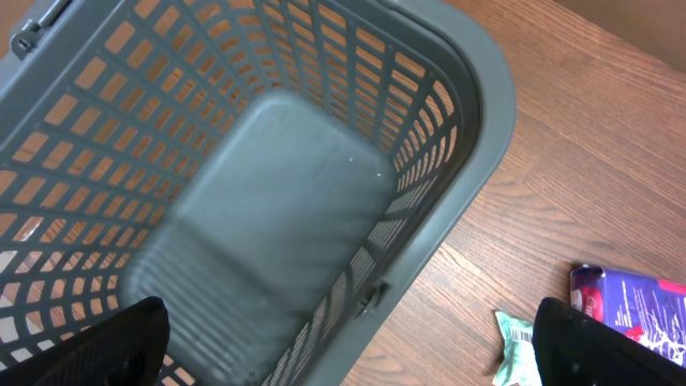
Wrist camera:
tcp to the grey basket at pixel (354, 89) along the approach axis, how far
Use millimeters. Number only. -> 290
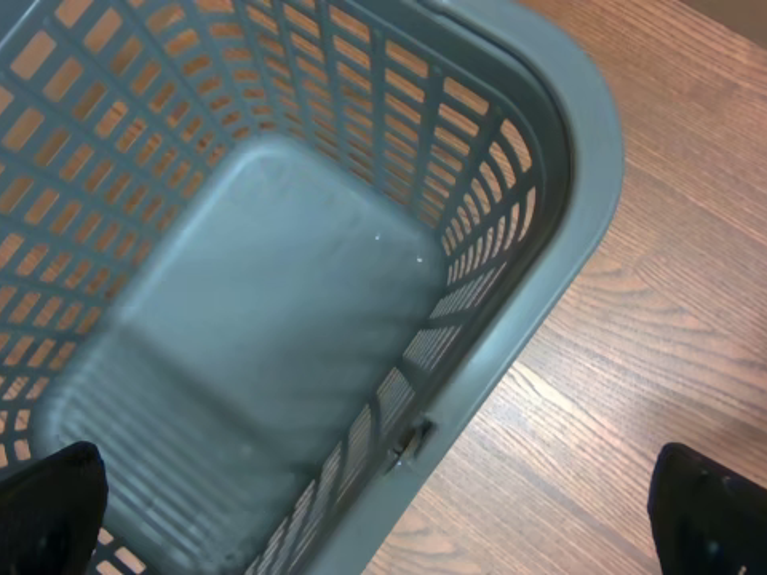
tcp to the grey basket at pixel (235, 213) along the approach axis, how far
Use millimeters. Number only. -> 385
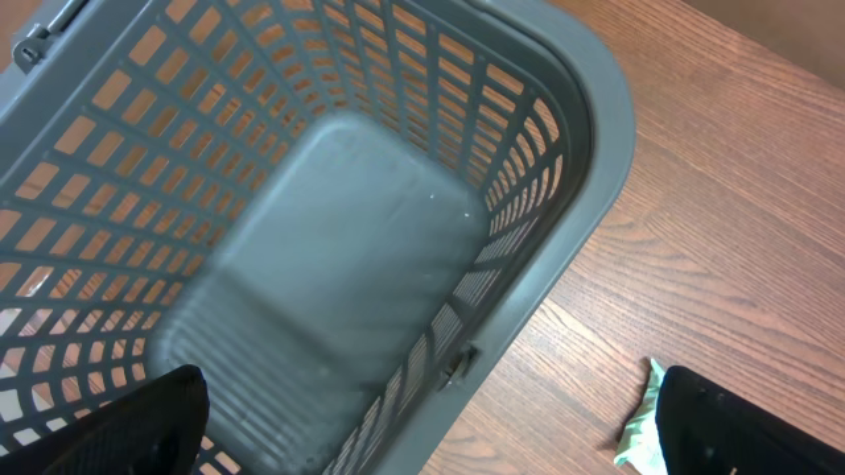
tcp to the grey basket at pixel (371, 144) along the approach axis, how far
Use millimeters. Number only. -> 401
